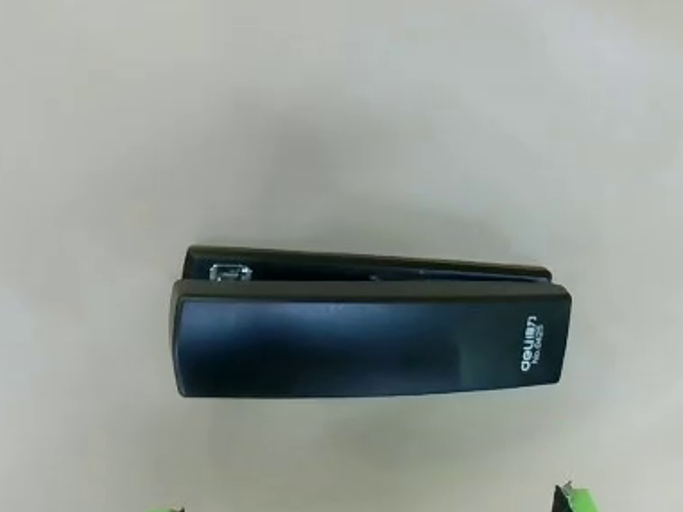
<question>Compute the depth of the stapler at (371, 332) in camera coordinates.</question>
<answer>The camera is 0.166 m from the stapler at (371, 332).</answer>
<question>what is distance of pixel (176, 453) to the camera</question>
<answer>Somewhere near 0.227 m.</answer>
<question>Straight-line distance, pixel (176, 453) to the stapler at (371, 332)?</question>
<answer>About 0.106 m.</answer>
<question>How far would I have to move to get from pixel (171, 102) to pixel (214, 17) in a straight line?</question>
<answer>Estimated: 0.032 m.</answer>
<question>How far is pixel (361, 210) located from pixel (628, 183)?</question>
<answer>Roughly 0.092 m in a straight line.</answer>
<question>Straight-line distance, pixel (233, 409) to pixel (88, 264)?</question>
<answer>Approximately 0.073 m.</answer>
